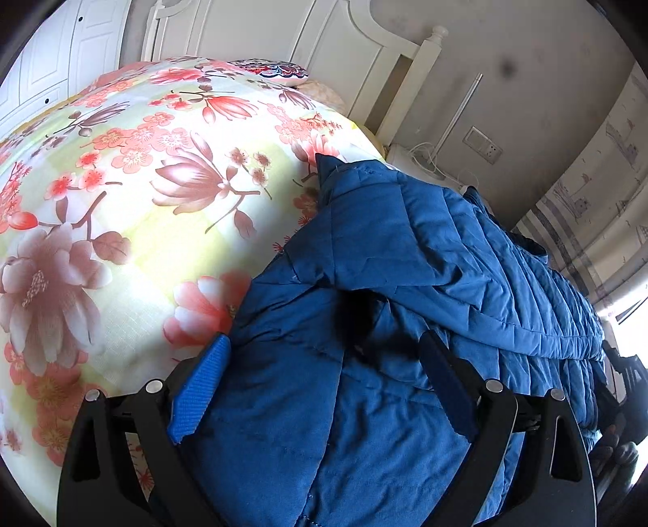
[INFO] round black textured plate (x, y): Not in this picture
[INFO] pixel of the blue quilted jacket: <405, 284>
[INFO] est. distance pixel <205, 386> to pixel <314, 409> (metres): 0.05
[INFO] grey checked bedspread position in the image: Not visible
[INFO] bedsheet visible: Yes
[INFO] pixel of the pillow: <276, 71>
